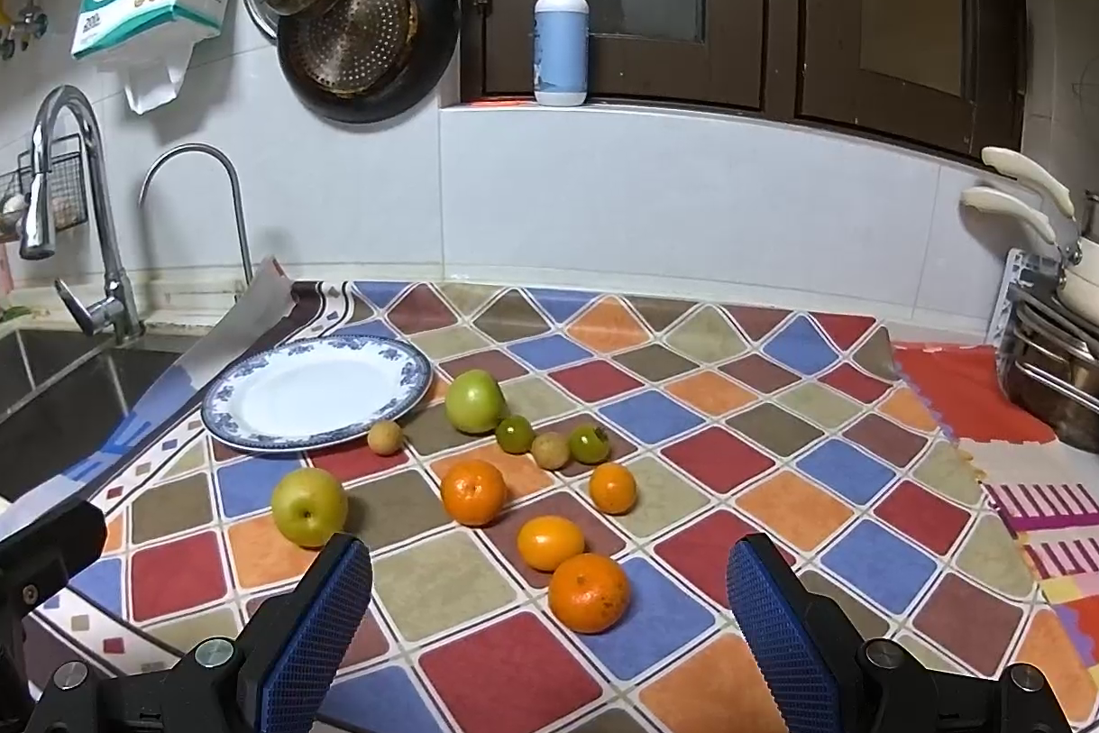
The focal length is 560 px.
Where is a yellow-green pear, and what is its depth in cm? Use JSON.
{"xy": [309, 507], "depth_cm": 29.8}
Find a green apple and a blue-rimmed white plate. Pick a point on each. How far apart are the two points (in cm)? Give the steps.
Green apple: at (476, 401), depth ≈ 41.4 cm
Blue-rimmed white plate: at (316, 394), depth ≈ 48.0 cm
Gap across the image ≈ 15.9 cm
Depth gap = 48.0 - 41.4 = 6.6 cm
Distance = √(gap across the image² + depth gap²) = √(15.9² + 6.6²) = 17.2 cm
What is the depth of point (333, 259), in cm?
66.3
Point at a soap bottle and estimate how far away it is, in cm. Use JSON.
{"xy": [562, 36], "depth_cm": 51.0}
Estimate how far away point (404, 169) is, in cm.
59.8
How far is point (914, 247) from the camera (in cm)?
54.9
